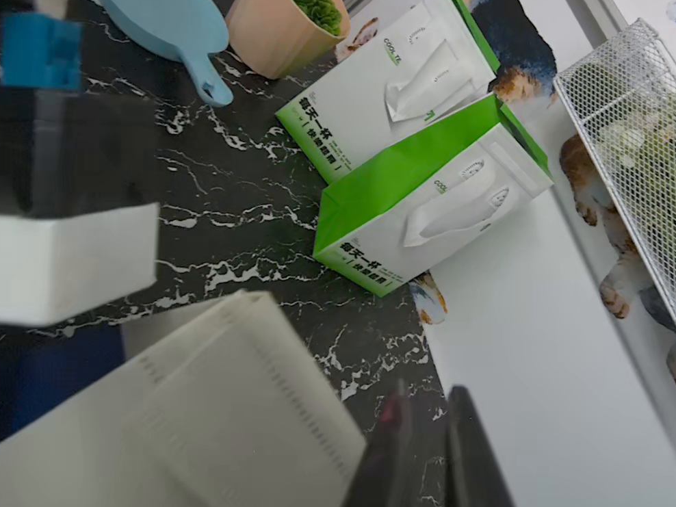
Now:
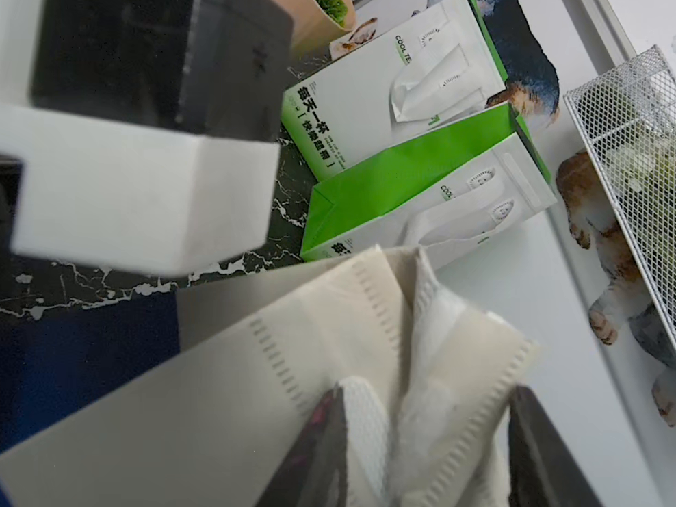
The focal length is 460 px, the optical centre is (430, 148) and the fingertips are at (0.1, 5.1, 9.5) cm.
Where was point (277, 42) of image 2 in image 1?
[135, 128]
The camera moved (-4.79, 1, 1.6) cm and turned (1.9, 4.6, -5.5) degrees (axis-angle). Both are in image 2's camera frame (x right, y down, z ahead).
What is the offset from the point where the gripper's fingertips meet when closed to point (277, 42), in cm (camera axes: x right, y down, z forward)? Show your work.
Same point in image 1: (135, 128)
Lens distortion: small
With the camera's turn undone = (135, 128) rotated by (-1.9, -4.6, 5.5) degrees = (83, 111)
Disparity in x = 83 - 277 = -194 px
Pixels from centre = 83 - 430 = -347 px
Depth = (focal length * move right - pixels from centre * move ahead) / disparity = (460 * (-4.79) - (-347) * 1.6) / (-194) = (-2203.4 - (-555.2)) / (-194) = -1648.2 / (-194) = 8.5 cm
Right of the camera = (x - centre x) * depth / focal length = (277 - 430) * 8.5 / 460 = -2.8 cm
Down from the camera = (y - centre y) * depth / focal length = (42 - 148) * 8.5 / 460 = -2.0 cm
From the fingertips = (right, down, depth) - fingertips = (-2.8, -2.0, 8.5) - (0.1, 5.1, 9.5) = (-2.9, -7.1, -1.0) cm
Would closing now pinch that exact spot? no
